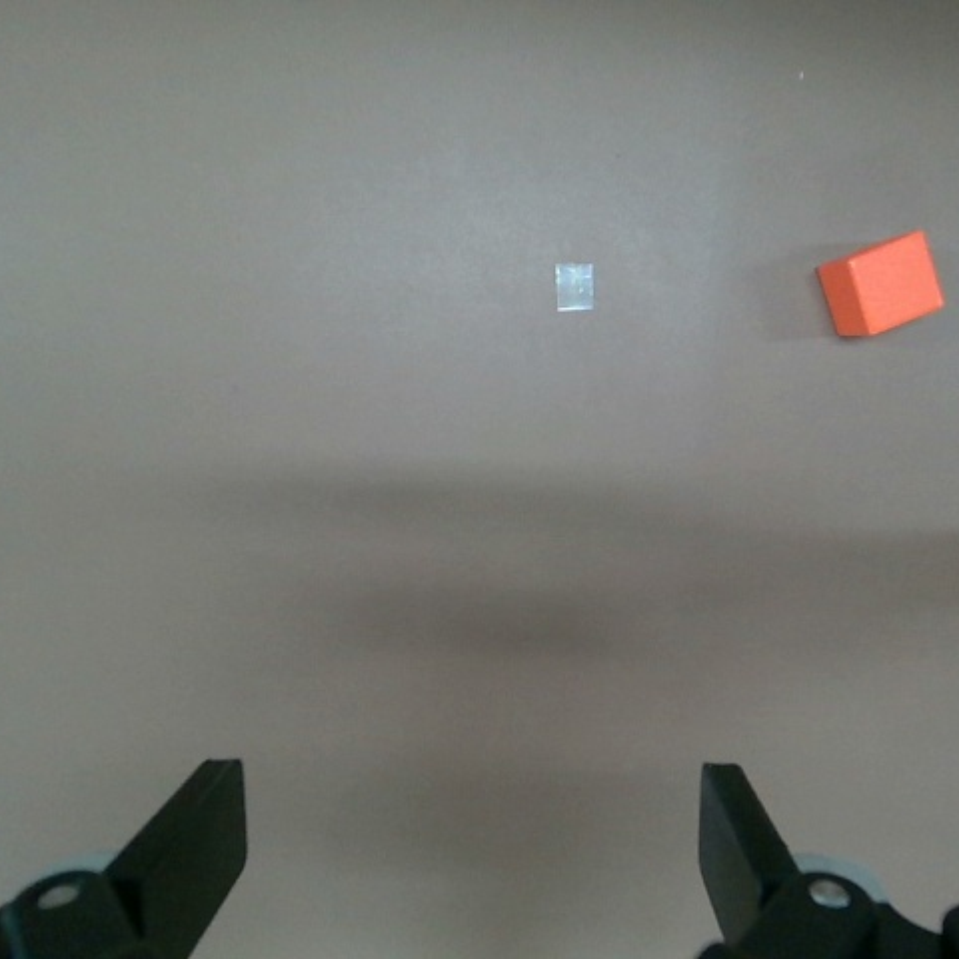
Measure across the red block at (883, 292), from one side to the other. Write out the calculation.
Actual size ≈ 5.0 cm
Opposite edges: (869, 248), (895, 326)
Size in the image = √((895 - 869)² + (326 - 248)²) = 82 px
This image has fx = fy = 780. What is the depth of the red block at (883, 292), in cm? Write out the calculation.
Distance = focal length × actual size / size in the image = 780 × 5.0 / 82 = 47.6 cm
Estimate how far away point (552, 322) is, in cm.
51.0
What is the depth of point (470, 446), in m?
0.525
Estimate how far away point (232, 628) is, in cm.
54.3
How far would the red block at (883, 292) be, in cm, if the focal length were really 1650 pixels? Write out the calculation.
Distance = focal length × actual size / size in the image = 1650 × 5.0 / 82 = 100.6 cm
